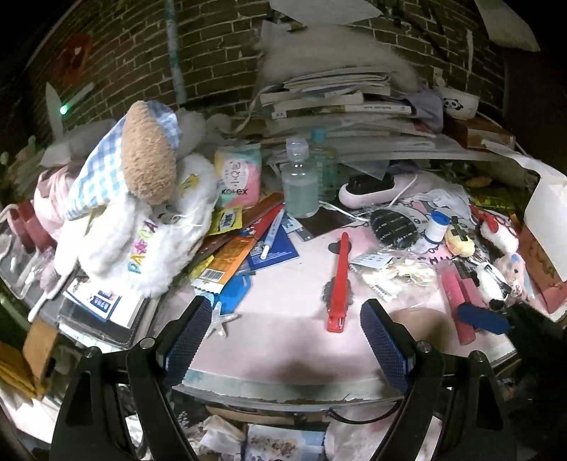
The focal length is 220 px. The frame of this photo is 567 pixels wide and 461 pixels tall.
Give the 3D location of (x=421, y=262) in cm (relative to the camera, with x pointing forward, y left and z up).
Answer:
(22.1, -16.4, -2.5)

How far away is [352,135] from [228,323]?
32.7 centimetres

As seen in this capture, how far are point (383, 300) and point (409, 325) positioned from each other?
3.7 cm

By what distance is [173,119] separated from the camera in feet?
0.625

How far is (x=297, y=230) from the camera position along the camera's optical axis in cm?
28.0

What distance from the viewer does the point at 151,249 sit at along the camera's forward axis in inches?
6.41

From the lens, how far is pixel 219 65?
477 mm

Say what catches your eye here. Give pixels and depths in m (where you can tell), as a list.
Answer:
- white box (546, 202)
- clear star clip (220, 319)
- big plush toy (142, 213): 0.165 m
- pink table mat (284, 340): 0.176 m
- white spool (437, 227): 0.226 m
- red hair clip (339, 280): 0.205 m

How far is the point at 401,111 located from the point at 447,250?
247 mm

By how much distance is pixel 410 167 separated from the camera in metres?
0.320

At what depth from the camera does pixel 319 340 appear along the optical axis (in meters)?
0.174

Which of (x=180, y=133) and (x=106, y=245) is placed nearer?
(x=106, y=245)

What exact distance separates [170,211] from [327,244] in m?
0.186

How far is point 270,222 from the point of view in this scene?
10.87 inches

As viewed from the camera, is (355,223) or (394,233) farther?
(355,223)

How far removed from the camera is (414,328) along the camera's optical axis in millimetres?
165

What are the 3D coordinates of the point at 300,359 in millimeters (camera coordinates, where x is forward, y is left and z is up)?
(162, -15, -98)

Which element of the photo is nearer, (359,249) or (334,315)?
(334,315)
